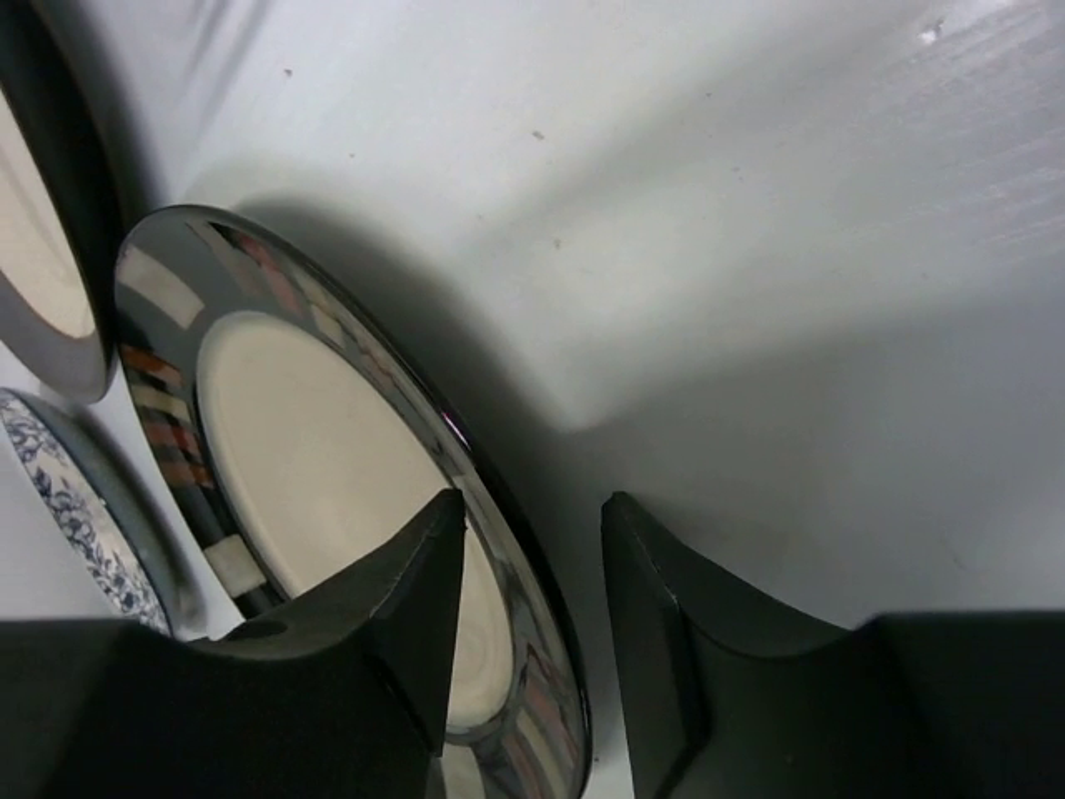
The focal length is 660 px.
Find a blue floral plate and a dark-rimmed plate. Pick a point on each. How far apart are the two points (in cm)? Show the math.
Blue floral plate: at (108, 566), depth ~ 54.6 cm
Dark-rimmed plate: at (197, 267), depth ~ 18.6 cm
Difference across the image ~ 32.0 cm
Depth difference = 54.6 - 18.6 = 36.0 cm
Total distance = sqrt(difference across the image**2 + depth difference**2) = sqrt(32.0**2 + 36.0**2) = 48.2 cm
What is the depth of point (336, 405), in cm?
19.7
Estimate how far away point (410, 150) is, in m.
0.141
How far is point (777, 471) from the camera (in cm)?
11.9
